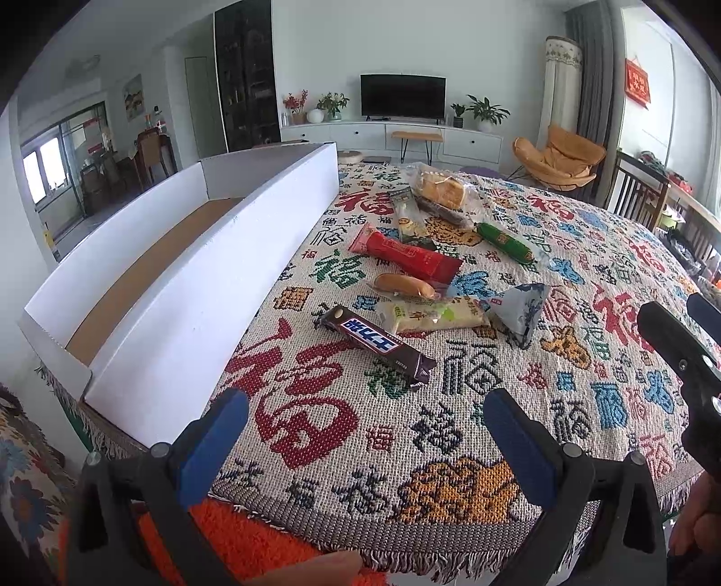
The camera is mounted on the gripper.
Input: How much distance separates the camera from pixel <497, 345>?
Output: The camera is 0.225 m from pixel <497, 345>.
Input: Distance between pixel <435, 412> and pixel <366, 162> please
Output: Roughly 2.698 m in a straight line.
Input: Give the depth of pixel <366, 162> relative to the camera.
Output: About 2.422 m.
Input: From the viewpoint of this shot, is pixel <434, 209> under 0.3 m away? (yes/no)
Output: No.
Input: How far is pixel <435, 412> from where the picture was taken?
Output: Depth: 0.185 m.
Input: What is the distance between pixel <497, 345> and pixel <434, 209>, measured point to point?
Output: I get 0.260 m.
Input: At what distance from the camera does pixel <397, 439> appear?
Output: Close to 0.172 m.
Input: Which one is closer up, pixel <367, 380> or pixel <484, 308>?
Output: Pixel <367, 380>, I think.
